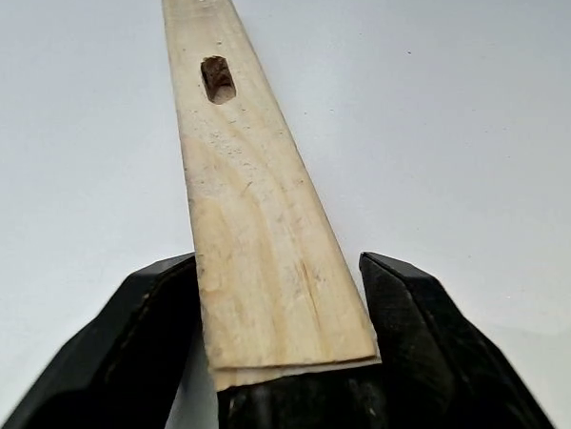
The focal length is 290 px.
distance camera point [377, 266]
83 millimetres.

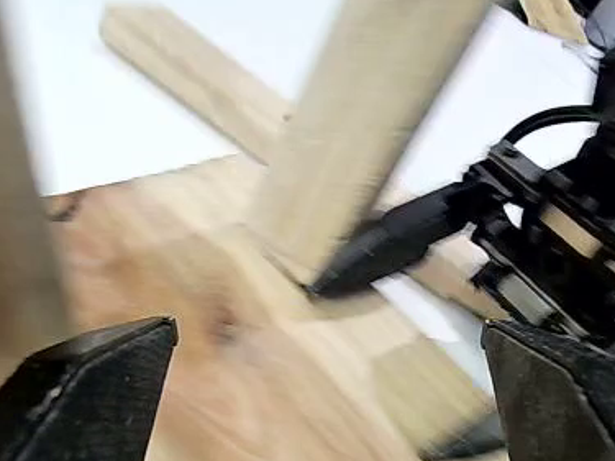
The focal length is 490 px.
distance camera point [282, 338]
173 millimetres.

